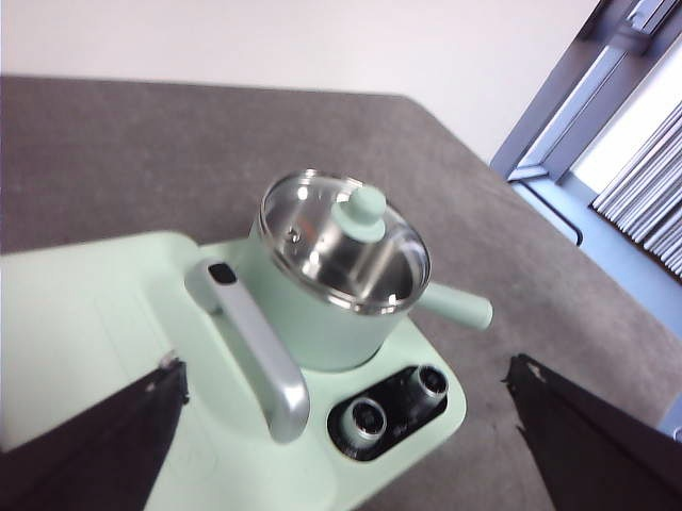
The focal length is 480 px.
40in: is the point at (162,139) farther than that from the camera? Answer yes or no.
no
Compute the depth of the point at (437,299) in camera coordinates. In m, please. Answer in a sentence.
From where the picture was taken, the point at (437,299) is about 0.450m away.
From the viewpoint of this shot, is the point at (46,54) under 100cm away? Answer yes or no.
yes
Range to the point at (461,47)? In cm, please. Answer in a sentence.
From the lens, the point at (461,47) is about 115.5cm away.
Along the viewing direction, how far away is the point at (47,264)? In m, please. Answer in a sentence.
Measured from the camera, the point at (47,264) is 0.343m away.
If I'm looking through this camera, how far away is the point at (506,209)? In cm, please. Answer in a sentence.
Relative to the camera, the point at (506,209) sits at a depth of 92.3cm.
